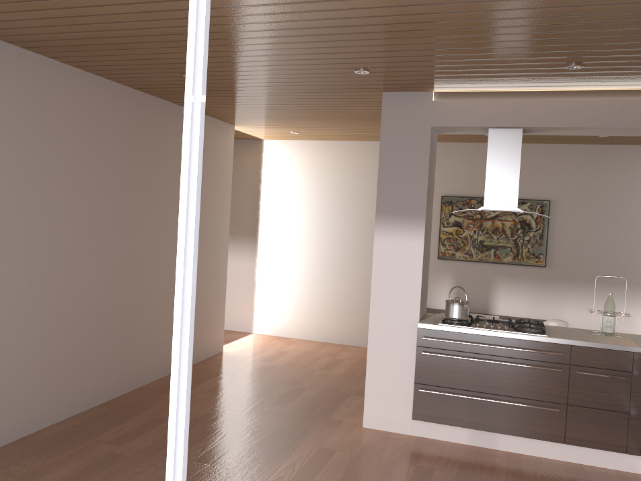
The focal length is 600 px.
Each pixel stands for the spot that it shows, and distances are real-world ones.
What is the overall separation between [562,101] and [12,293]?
4.10 meters

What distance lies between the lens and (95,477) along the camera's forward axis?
3676mm

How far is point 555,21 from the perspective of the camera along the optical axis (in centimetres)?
292

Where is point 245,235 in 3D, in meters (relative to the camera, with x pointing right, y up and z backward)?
(-1.05, 0.08, -8.36)

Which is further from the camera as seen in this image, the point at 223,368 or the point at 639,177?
the point at 639,177

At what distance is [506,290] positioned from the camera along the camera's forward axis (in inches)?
287

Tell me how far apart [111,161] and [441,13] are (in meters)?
3.14

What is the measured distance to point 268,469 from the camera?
12.9ft

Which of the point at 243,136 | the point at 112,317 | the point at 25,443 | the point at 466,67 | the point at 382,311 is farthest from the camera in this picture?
the point at 243,136

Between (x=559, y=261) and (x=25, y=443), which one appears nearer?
(x=25, y=443)

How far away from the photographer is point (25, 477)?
11.9 feet

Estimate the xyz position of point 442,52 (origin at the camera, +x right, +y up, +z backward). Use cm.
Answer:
(73, 112, -355)

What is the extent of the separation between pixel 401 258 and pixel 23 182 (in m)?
2.81

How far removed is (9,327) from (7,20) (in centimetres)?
199

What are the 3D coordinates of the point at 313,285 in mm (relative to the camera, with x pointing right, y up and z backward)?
(-100, -608, -8062)

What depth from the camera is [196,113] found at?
4.76 feet

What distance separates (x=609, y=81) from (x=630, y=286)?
3643 millimetres

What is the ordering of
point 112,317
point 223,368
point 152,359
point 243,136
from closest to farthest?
point 112,317 < point 152,359 < point 223,368 < point 243,136

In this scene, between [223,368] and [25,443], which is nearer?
[25,443]

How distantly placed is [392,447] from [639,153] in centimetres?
465

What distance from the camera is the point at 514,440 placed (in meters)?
4.49

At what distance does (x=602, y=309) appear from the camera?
275 inches

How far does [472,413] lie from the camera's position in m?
4.50
